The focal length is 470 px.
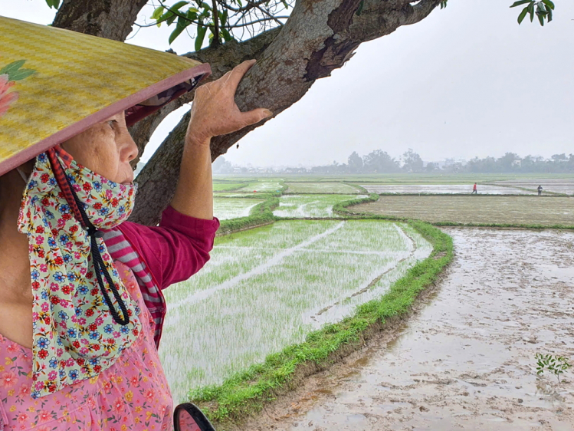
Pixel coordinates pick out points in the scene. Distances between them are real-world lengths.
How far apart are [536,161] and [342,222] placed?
202 feet

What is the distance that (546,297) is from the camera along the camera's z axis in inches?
289

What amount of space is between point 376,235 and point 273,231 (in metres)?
2.60

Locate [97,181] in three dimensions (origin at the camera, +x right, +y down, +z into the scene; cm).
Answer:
(-31, -6, 77)

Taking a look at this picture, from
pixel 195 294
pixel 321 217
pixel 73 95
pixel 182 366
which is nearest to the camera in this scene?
pixel 73 95

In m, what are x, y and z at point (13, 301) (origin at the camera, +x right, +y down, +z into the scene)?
(-0.47, 0.15, 0.79)

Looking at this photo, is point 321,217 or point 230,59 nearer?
point 230,59

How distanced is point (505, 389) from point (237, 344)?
268 centimetres

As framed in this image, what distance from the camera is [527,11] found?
80.1 inches

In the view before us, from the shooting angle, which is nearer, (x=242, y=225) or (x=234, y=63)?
(x=234, y=63)

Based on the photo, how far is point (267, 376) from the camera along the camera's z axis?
4.31 meters

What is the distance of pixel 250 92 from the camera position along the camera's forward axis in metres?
1.19

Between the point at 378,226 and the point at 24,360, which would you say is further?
the point at 378,226

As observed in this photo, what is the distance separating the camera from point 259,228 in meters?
12.9

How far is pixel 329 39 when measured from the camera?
1195 mm

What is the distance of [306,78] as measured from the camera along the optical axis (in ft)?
4.05

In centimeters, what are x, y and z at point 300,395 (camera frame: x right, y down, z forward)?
(11, 160, 423)

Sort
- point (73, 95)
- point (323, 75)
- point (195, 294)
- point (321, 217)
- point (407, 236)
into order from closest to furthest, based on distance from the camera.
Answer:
1. point (73, 95)
2. point (323, 75)
3. point (195, 294)
4. point (407, 236)
5. point (321, 217)

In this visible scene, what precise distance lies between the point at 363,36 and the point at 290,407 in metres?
3.47

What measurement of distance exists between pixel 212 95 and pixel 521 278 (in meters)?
8.58

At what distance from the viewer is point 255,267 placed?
28.2 feet

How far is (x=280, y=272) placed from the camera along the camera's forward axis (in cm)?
831

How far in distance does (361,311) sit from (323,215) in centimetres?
925
